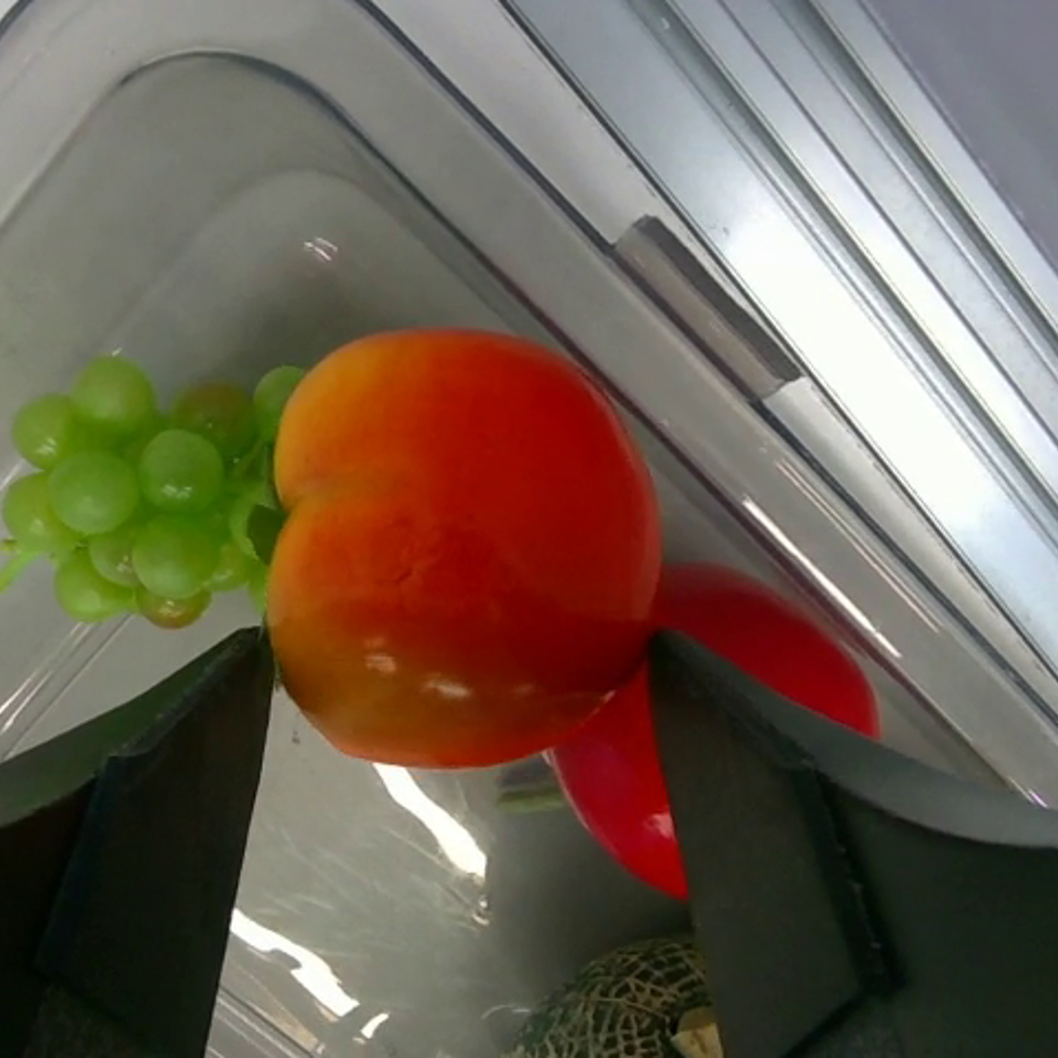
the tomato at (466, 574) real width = 2.4 inches
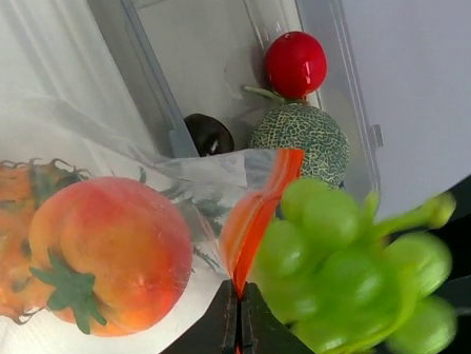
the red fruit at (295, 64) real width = 2.8 inches
